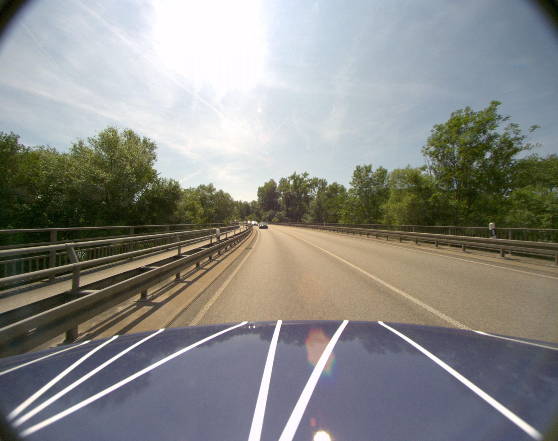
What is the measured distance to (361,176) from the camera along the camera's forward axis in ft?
110

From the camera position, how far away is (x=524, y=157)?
57669mm

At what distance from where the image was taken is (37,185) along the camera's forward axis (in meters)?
15.6

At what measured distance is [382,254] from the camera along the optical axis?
9.02 m

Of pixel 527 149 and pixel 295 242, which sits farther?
pixel 527 149

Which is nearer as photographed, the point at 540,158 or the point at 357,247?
the point at 357,247

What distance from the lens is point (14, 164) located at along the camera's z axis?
14.9m

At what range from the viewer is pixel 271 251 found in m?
11.0

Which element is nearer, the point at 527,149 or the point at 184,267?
the point at 184,267

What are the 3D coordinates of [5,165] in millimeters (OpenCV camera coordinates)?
(-21552, -4471, 15377)

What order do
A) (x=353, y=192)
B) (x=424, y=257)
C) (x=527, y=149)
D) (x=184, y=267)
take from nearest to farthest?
(x=184, y=267) → (x=424, y=257) → (x=353, y=192) → (x=527, y=149)

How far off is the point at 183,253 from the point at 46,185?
1633cm

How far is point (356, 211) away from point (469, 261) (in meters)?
30.5

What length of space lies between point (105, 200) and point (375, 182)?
37.7 meters

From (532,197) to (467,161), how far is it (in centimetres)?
983

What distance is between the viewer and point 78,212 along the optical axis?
18255 millimetres

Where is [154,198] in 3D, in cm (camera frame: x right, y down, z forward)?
(-1281, -246, 1997)

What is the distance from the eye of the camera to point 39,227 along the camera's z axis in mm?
15778

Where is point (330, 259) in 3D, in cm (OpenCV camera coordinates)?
(220, 157, 848)

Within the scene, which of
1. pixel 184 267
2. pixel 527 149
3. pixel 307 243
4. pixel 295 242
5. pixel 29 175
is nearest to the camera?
pixel 184 267

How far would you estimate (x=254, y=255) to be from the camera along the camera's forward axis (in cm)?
965

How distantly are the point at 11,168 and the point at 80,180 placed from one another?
4.23 meters

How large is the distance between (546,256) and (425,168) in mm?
14132
